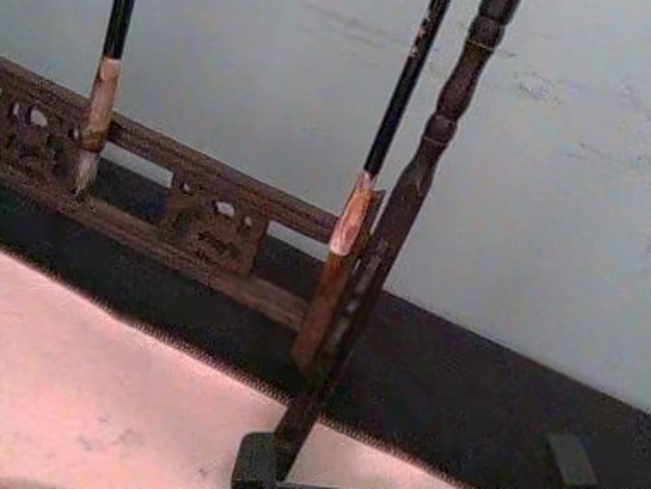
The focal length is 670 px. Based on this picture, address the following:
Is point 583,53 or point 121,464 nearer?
point 121,464

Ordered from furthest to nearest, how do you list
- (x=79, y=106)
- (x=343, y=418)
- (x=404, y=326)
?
(x=404, y=326) → (x=343, y=418) → (x=79, y=106)

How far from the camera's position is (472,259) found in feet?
1.471

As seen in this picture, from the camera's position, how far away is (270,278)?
0.441 meters

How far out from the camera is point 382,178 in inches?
17.64

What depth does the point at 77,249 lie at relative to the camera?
38.4cm

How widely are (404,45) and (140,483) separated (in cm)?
28.6

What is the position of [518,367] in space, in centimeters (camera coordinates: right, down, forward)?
(12.9, 8.2, 43.8)

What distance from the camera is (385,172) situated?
446 mm

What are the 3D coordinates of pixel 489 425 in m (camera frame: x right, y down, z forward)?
(0.095, 0.104, 0.380)

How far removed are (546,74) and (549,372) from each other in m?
0.198

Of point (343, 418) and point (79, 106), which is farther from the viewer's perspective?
point (343, 418)

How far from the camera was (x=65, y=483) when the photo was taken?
264 mm

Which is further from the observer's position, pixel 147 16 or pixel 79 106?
pixel 147 16

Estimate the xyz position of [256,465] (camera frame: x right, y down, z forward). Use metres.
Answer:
(-0.015, 0.049, 0.150)

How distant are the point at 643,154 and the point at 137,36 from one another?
34.1 centimetres

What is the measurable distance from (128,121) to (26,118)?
5.4cm

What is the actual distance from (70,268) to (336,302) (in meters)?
0.164

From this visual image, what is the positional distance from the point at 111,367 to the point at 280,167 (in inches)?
7.74

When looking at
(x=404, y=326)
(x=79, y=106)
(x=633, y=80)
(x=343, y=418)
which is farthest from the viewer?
(x=404, y=326)

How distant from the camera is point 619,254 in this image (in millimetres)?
417

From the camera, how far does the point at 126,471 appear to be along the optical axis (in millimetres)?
276

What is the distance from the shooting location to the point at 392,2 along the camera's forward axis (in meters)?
0.405
